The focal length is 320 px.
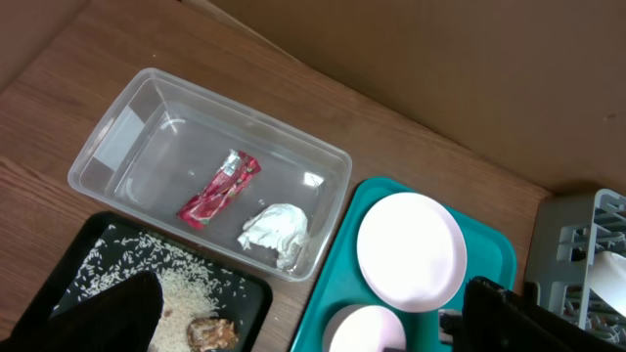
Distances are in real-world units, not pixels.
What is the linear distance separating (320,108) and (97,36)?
401 millimetres

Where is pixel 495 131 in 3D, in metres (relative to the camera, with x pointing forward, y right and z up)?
(0.534, 0.306, 0.077)

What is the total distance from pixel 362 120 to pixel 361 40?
0.144 meters

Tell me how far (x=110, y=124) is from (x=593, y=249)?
70.5 cm

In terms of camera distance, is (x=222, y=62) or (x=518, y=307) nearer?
(x=518, y=307)

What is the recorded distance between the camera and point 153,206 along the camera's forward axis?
47.2 centimetres

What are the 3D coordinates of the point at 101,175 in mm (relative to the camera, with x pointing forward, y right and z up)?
(423, -286, 2)

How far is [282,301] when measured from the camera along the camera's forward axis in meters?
0.471

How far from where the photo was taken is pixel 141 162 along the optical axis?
1.599 feet

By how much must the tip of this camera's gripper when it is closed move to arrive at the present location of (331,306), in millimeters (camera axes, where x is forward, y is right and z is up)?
(384, 26, -162)

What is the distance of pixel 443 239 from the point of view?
537 millimetres

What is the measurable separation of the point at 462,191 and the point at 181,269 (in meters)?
0.491

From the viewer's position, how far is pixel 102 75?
51.9 cm

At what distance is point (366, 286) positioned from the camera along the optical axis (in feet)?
1.632

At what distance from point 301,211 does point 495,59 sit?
33.8cm

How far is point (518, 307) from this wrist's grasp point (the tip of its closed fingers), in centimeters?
5.3

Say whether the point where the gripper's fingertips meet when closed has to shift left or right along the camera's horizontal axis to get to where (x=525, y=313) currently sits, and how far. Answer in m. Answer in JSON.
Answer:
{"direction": "right", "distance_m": 0.048}

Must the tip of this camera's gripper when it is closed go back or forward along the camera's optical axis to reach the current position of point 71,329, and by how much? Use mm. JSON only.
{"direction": "back", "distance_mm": 34}

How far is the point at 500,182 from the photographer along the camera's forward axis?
1.975 ft

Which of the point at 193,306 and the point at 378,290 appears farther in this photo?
the point at 378,290

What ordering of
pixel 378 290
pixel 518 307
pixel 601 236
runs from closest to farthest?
pixel 518 307, pixel 378 290, pixel 601 236

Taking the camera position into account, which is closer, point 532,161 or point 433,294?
point 433,294

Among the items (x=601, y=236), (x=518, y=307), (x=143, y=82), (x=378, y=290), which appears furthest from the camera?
(x=601, y=236)

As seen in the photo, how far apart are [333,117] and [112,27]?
1.359 ft

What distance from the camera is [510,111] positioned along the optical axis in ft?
1.586

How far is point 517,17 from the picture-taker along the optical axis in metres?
0.358

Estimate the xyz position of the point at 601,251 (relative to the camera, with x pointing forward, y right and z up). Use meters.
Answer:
(0.540, 0.493, -0.129)
